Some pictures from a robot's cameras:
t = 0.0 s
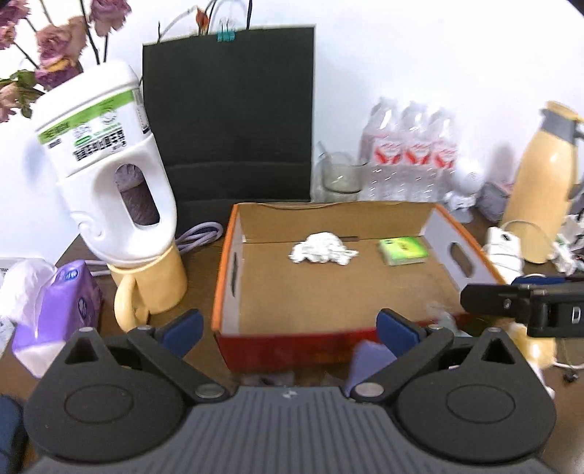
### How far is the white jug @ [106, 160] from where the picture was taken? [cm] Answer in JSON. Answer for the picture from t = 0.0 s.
{"result_cm": 19.4}

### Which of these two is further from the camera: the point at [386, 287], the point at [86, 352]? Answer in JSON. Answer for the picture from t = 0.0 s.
{"result": "point at [386, 287]"}

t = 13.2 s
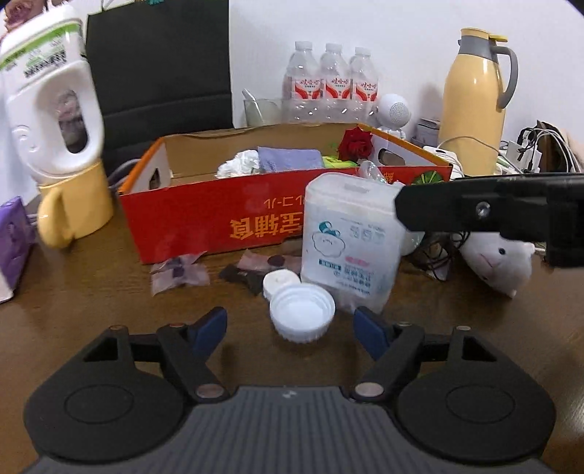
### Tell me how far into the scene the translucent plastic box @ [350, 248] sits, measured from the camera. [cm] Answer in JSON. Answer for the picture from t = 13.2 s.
{"result_cm": 15.5}

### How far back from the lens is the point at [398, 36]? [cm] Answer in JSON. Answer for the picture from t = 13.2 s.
{"result_cm": 44.6}

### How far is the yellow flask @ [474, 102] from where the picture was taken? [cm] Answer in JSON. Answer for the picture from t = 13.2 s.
{"result_cm": 36.4}

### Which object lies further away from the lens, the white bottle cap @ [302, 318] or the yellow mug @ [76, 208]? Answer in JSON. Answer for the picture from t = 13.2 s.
{"result": "yellow mug"}

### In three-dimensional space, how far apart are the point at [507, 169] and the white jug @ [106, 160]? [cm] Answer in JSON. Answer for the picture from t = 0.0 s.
{"result_cm": 78.1}

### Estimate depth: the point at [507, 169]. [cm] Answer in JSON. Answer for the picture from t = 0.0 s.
{"result_cm": 50.5}

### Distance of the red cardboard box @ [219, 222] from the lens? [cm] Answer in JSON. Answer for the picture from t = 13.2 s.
{"result_cm": 21.8}

